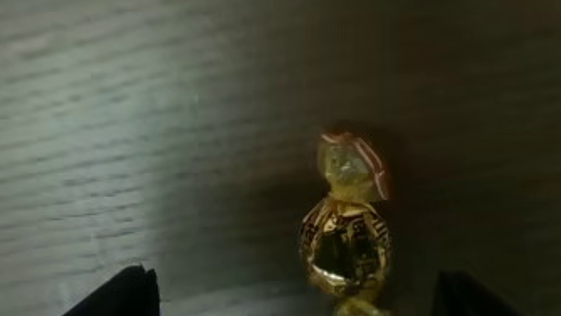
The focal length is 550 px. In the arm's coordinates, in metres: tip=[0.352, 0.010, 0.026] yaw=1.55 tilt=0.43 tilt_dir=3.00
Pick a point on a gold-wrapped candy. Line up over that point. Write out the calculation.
Gold-wrapped candy: at (345, 241)
Going straight down, the gripper lands at: (297, 221)
Offset right in the picture ~ 0.010 m
Offset up in the picture ~ -0.003 m
Picture right, in the arm's axes = (cos(yaw), sin(yaw)) = (cos(1.55), sin(1.55)) = (0.021, 1.000)
Picture up, in the arm's axes = (-sin(yaw), cos(yaw)) = (-1.000, 0.021)
Move = offset right * picture right + offset up * picture up = 0.010 * (0.021, 1.000) + (-0.003) * (-1.000, 0.021) = (0.003, 0.010) m
New position = tip + move = (0.352, 0.010) + (0.003, 0.010) = (0.355, 0.020) m
Length of the move = sqrt(0.003**2 + 0.010**2) = 0.010 m
Lined up already (within 0.02 m)? 0.010 < 0.02, so yes
